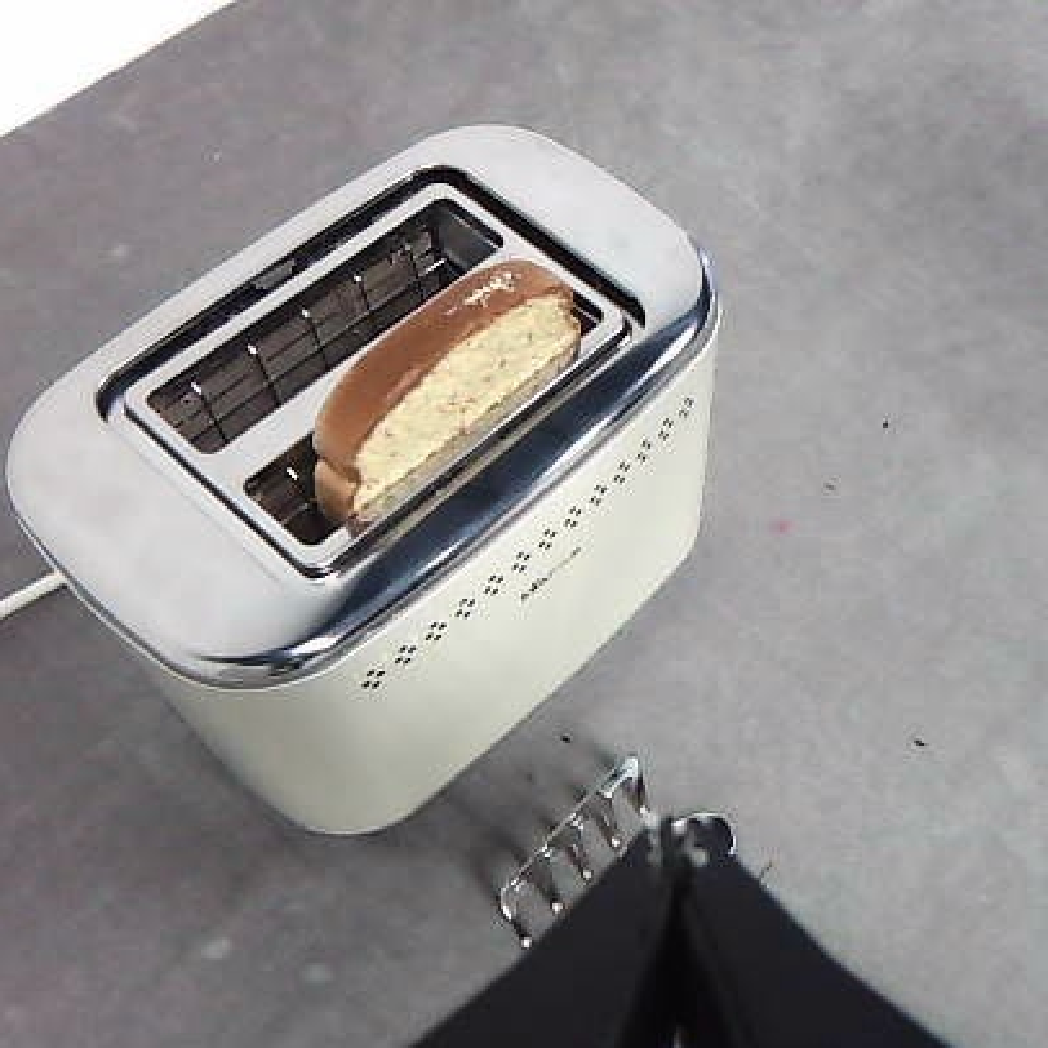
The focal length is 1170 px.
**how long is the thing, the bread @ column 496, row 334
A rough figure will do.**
11 centimetres.

